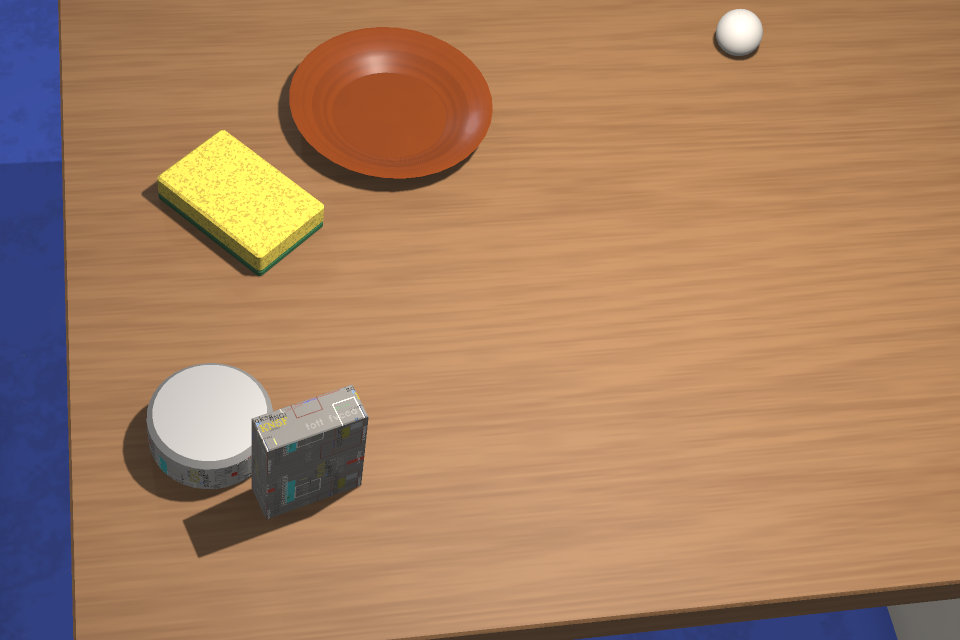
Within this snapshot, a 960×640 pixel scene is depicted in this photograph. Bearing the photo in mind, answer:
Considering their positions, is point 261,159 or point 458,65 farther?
point 458,65

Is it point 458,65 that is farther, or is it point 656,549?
point 458,65

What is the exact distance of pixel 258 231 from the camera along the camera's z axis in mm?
1214

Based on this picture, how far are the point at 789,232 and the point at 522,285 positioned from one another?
8.95 inches

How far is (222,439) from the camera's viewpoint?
109.8 centimetres

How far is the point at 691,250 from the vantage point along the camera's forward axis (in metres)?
1.283

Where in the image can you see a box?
[308,451]

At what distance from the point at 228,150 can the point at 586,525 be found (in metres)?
0.401

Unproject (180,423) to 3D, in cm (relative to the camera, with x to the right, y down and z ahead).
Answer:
(-20.2, 7.0, 110.2)

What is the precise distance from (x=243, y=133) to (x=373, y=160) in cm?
10.7

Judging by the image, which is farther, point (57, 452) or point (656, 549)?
point (57, 452)

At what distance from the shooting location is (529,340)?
1216mm

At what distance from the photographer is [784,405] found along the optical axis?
1208 mm

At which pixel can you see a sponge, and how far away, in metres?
(241, 202), 1.228 metres

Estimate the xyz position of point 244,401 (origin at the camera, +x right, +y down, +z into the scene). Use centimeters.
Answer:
(-16.1, 5.6, 111.7)

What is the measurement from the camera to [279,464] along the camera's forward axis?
1.053 meters

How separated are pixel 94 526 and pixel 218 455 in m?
0.095

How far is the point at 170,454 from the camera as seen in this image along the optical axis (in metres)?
1.090

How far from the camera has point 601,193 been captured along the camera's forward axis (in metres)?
1.307
